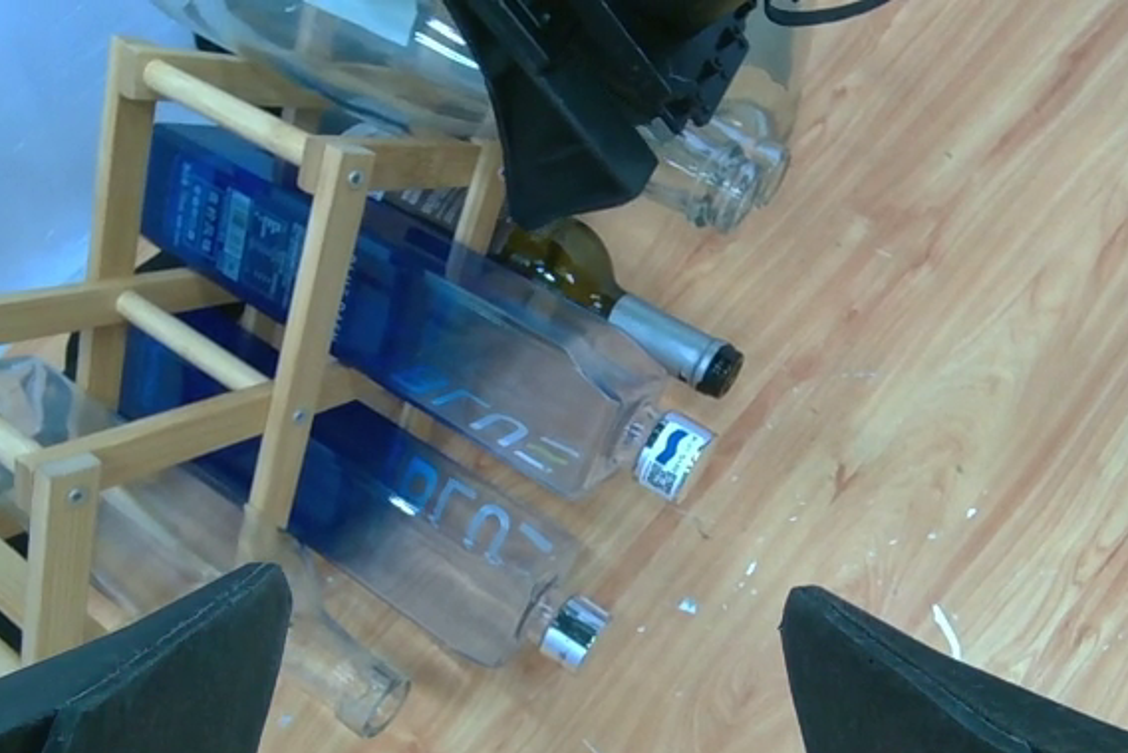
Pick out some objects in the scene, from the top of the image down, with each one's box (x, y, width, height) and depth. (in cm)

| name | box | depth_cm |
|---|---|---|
| clear glass bottle | [141, 125, 572, 376] | 35.1 |
| clear glass bottle | [119, 308, 489, 360] | 40.3 |

